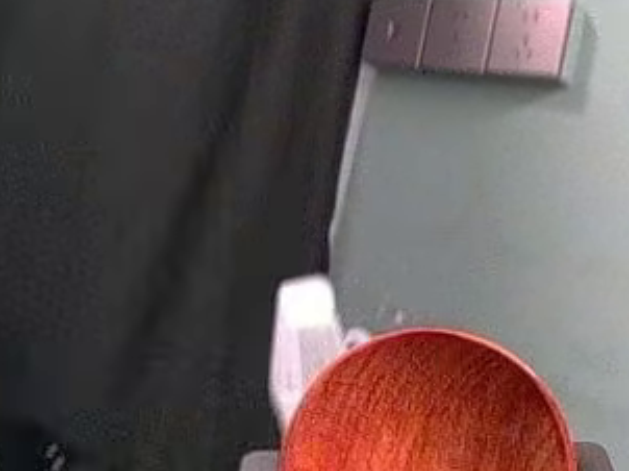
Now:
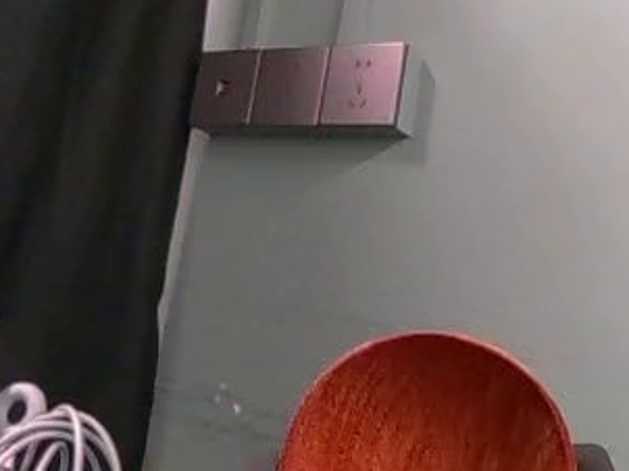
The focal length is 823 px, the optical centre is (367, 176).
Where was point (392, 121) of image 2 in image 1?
[556, 73]
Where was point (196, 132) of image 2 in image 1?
[366, 66]
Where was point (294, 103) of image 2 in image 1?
[462, 50]
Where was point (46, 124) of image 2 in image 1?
[240, 61]
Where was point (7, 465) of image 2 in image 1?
hidden
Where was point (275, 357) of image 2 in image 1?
[436, 275]
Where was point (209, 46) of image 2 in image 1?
out of view
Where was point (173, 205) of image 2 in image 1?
[344, 134]
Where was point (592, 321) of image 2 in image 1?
out of view
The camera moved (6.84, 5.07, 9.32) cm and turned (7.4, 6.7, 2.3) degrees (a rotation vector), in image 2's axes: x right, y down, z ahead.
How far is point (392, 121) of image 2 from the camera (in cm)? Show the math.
In image 1: (556, 73)
Lens distortion: small
Without the rotation = (556, 73) rotated by (-7.4, -6.7, -2.3) degrees = (454, 175)
Shift in x = 454 − 392 = 62 px
Pixels from centre = 454 − 367 = 87 px
Depth = (focal length × move right − pixels from centre × move ahead) / shift = (823 × 6.84 − 87 × 9.32) / 62 = (5629.32 − 810.84) / 62 = 4818.48 / 62 = 77.7 cm
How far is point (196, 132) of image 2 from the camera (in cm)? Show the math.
In image 1: (366, 66)
Lens distortion: small
Without the rotation = (366, 66) rotated by (-7.4, -6.7, -2.3) degrees = (267, 175)
Shift in x = 267 − 196 = 71 px
Pixels from centre = 267 − 367 = -100 px
Depth = (focal length × move right − pixels from centre × move ahead) / shift = (823 × 6.84 − (-100) × 9.32) / 71 = (5629.32 − (-932)) / 71 = 6561.32 / 71 = 92.4 cm
